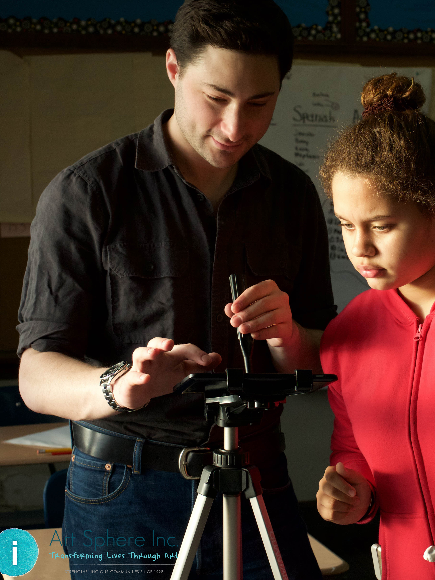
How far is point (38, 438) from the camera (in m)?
2.396
